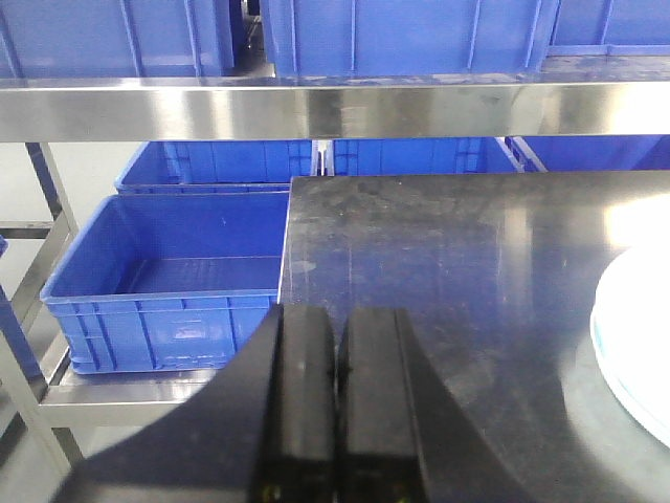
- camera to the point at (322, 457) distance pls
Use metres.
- 0.077 metres
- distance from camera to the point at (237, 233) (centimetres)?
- 124.8 centimetres
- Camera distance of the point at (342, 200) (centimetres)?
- 54.9 centimetres
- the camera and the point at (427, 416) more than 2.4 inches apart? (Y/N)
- Y
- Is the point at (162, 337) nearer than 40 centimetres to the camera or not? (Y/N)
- N
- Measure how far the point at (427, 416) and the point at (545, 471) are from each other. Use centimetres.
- 27.0 centimetres
